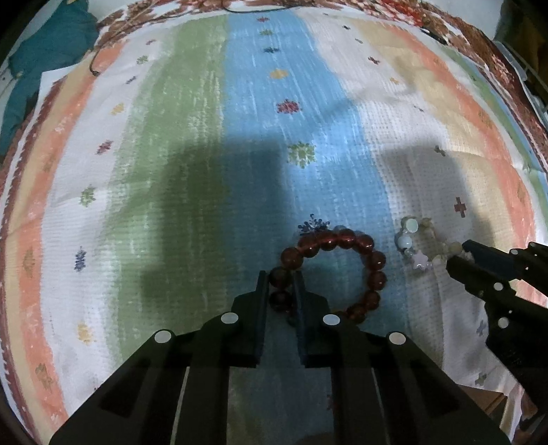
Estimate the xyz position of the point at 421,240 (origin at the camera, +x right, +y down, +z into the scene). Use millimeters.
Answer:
(110, 13, 134)

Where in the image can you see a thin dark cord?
(95, 71)

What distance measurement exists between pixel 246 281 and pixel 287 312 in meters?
0.032

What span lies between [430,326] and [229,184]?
183mm

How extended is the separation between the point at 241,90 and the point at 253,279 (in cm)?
17.3

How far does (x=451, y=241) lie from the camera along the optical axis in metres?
0.133

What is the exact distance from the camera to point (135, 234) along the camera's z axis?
13.3 cm

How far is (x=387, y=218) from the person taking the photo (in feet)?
0.459

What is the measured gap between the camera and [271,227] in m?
0.139

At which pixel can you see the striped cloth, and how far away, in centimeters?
(206, 135), 16.2 centimeters

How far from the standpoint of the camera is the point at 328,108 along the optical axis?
0.559ft

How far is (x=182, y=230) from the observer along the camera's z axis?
136mm

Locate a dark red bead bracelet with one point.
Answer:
(346, 265)

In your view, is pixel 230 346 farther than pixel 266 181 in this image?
No

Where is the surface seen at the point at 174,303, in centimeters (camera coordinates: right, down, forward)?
(-6.3, 5.1, 12.0)

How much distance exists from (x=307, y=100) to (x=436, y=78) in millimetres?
259

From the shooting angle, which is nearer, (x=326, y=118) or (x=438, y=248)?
(x=438, y=248)

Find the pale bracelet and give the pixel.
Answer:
[420, 244]

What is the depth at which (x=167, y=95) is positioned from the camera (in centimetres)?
18.1

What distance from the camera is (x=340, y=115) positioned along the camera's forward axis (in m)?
0.167
